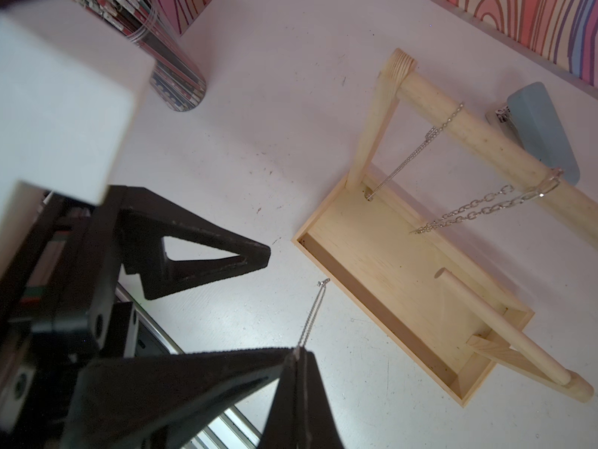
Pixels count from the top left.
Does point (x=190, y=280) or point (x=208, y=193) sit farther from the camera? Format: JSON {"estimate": "point (x=208, y=193)"}
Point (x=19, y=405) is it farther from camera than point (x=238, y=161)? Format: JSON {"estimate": false}
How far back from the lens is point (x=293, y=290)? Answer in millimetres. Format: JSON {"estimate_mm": 398}
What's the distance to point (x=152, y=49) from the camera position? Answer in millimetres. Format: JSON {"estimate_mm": 346}
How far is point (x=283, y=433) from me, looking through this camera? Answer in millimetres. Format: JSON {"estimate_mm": 61}
